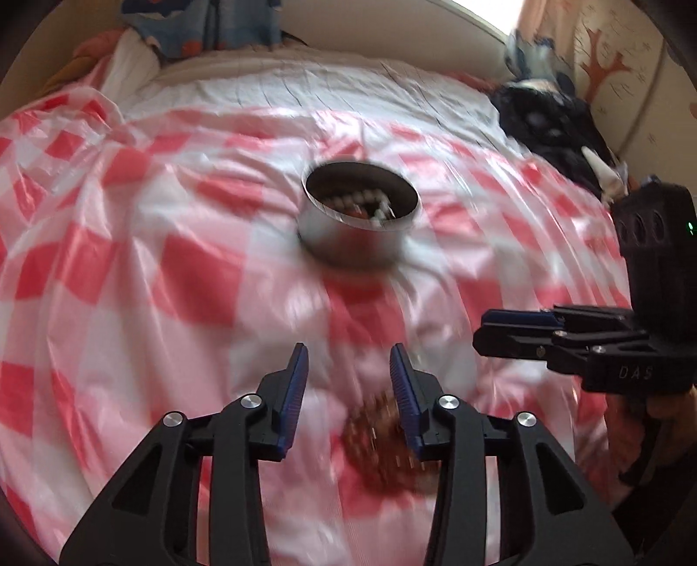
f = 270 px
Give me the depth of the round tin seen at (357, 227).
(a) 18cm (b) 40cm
a
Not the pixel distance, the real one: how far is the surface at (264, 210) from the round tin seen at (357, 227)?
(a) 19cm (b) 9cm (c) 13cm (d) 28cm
b
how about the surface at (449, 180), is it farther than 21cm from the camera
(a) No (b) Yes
b
